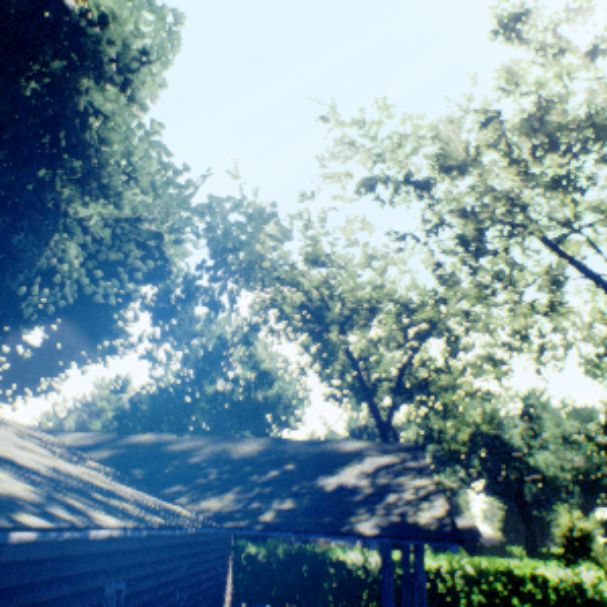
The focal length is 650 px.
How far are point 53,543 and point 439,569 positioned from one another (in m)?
18.6

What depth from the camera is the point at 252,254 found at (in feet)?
85.1

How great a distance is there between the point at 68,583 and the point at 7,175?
12178 mm

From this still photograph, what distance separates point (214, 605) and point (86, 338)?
11.4 m

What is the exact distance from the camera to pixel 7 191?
2250cm

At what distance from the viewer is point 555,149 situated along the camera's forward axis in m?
22.6

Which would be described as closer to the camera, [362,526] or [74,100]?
[362,526]

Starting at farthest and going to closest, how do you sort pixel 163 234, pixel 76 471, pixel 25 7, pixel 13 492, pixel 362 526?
pixel 163 234 → pixel 25 7 → pixel 362 526 → pixel 76 471 → pixel 13 492

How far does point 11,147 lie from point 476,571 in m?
21.0

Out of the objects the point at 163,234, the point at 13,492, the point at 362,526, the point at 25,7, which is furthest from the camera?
the point at 163,234

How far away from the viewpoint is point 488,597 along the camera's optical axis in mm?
23225

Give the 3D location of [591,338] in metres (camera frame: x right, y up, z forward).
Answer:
(11.04, -1.19, 27.89)

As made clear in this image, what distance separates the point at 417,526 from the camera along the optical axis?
12.6 metres

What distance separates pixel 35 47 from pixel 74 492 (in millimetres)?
15251

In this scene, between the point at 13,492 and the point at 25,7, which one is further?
the point at 25,7

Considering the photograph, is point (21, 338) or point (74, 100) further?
point (21, 338)

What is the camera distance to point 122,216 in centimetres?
1827

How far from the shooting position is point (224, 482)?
47.9 feet

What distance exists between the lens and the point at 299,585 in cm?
2496

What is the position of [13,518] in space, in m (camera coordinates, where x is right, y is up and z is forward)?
(-2.04, -1.49, 4.38)

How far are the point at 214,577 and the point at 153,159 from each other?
40.0 feet

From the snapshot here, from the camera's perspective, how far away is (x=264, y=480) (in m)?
14.8

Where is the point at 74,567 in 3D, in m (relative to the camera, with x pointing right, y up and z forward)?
(-3.12, -3.50, 8.58)
